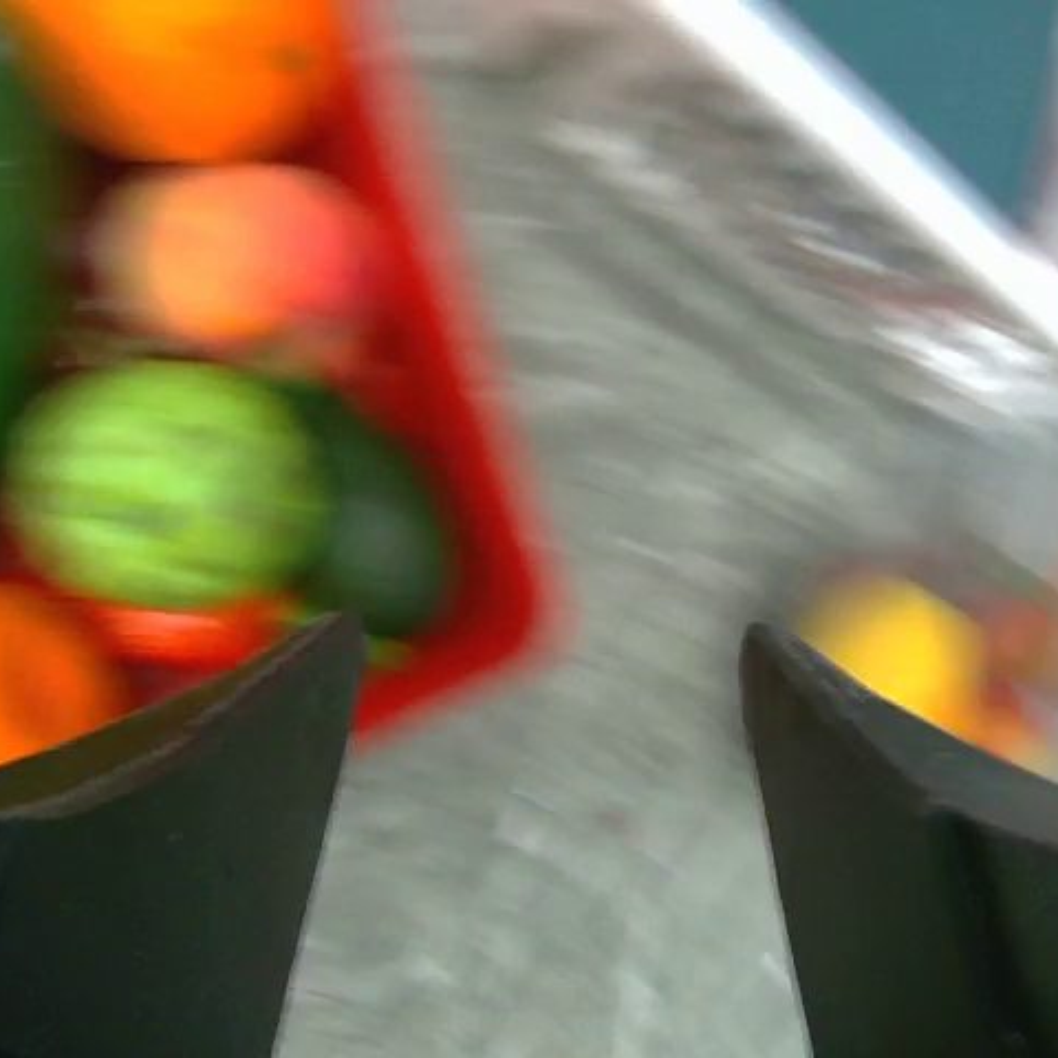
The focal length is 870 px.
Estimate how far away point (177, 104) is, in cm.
22.1
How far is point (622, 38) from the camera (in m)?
0.26
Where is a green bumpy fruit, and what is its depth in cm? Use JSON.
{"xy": [164, 486], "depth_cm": 23.1}
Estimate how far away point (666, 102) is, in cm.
28.0
